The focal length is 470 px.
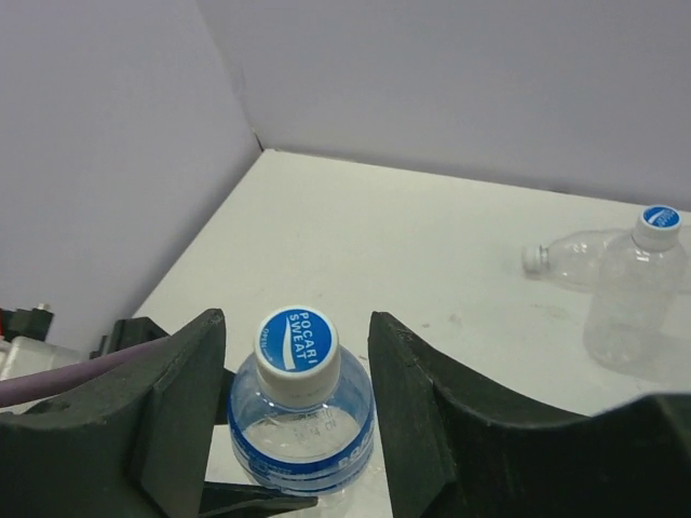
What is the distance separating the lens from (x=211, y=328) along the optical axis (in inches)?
4.76

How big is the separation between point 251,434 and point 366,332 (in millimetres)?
451

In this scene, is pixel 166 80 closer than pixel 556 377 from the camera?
No

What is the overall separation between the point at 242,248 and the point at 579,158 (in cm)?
52.7

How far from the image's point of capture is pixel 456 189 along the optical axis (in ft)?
2.534

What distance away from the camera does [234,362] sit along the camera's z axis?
651 mm

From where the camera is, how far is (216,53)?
799 millimetres

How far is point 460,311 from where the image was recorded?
63.2 centimetres

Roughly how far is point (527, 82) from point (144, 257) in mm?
627

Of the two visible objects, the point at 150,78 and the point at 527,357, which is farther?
the point at 150,78

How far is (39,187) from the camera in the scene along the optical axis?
57.7cm

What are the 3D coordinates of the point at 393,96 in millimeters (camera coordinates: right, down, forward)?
(73, -250, 728)

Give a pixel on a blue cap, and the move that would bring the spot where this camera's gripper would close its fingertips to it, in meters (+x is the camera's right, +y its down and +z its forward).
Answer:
[660, 218], offset (0.274, -0.051, 0.257)

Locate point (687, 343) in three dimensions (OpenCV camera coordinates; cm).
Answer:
(37.7, 9.4, 54.9)

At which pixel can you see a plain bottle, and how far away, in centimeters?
(633, 291), 45.3 centimeters

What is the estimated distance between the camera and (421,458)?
3.23 inches

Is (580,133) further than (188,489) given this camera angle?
Yes

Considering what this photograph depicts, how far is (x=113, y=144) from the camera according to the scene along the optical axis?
662 millimetres

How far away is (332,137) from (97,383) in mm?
811
